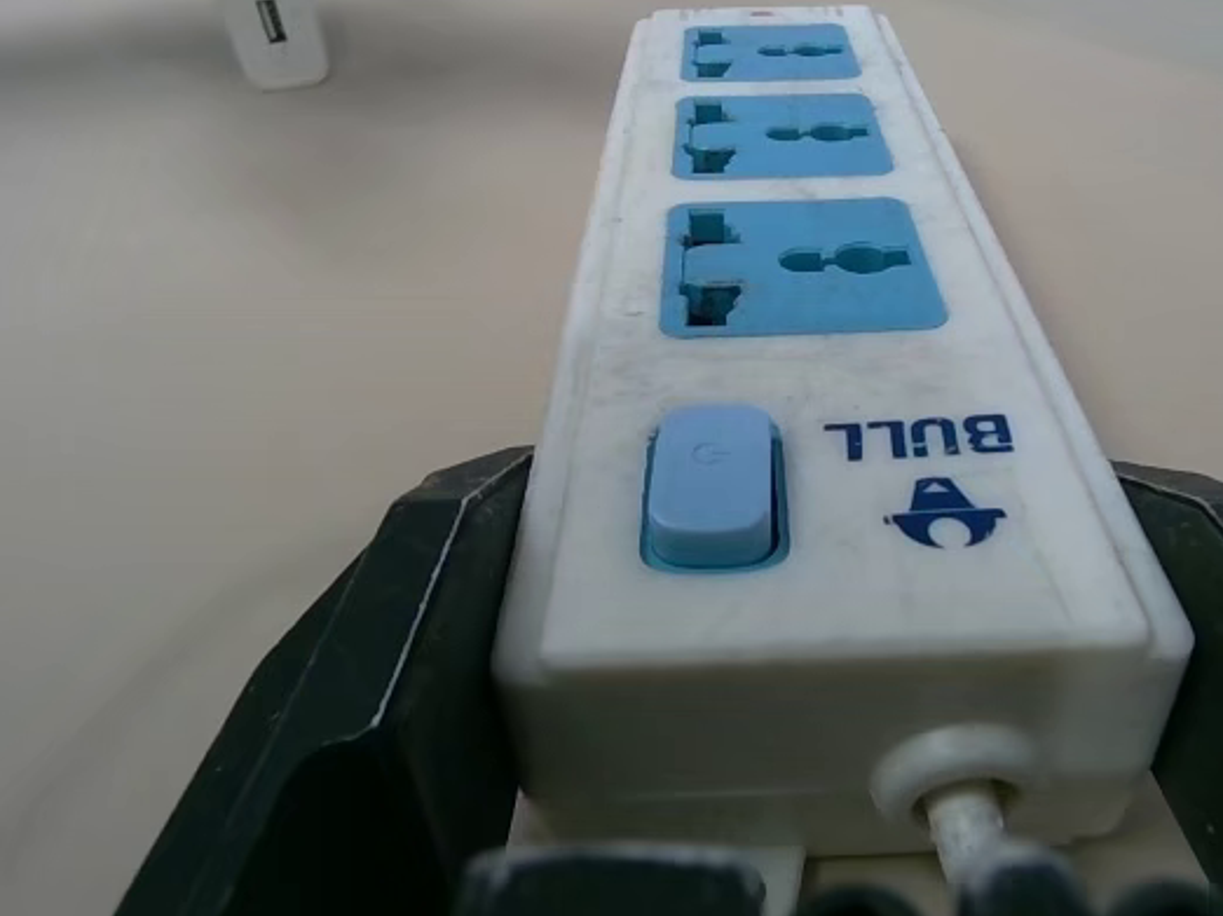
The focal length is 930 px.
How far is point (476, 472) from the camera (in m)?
0.081
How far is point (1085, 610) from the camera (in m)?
0.070
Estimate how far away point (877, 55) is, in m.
0.179
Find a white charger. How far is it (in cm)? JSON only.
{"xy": [272, 36], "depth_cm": 26.7}
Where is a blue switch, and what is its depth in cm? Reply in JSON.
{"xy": [708, 486], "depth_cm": 7.7}
